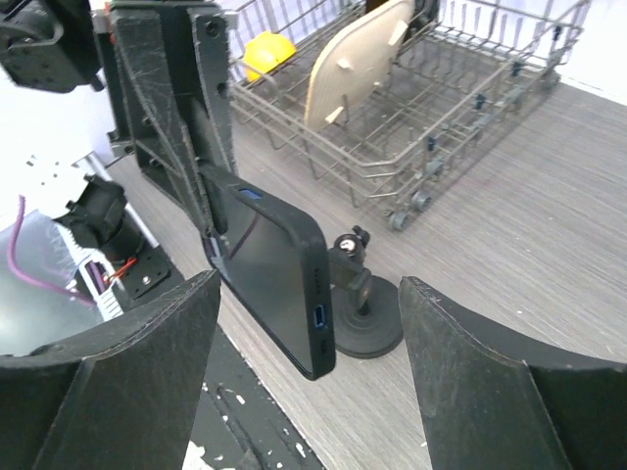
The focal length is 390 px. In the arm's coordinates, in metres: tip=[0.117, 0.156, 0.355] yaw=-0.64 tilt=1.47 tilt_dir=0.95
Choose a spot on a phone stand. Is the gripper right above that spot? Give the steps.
Phone stand: pixel (362, 323)
Going straight down, the gripper lands at: (307, 280)
Gap right in the picture ≈ -0.004 m
Gap up in the picture ≈ 0.109 m (as if seen from straight overhead; perspective puts the point's pixel below the landing spot)
Picture right, in the arm's axes = (cos(yaw), sin(yaw)) = (cos(-0.64), sin(-0.64)) = (0.802, -0.597)
Picture up, in the arm's axes = (-sin(yaw), cos(yaw)) = (0.597, 0.802)
Move = gap right * picture right + gap up * picture up = -0.004 * (0.802, -0.597) + 0.109 * (0.597, 0.802) = (0.062, 0.090) m
New position = tip + move = (0.117, 0.156) + (0.062, 0.090) = (0.179, 0.246) m
Distance to move = sqrt(0.062^2 + 0.090^2) = 0.109 m
Lined up (within 0.02 m)? 0.109 >= 0.02, so no
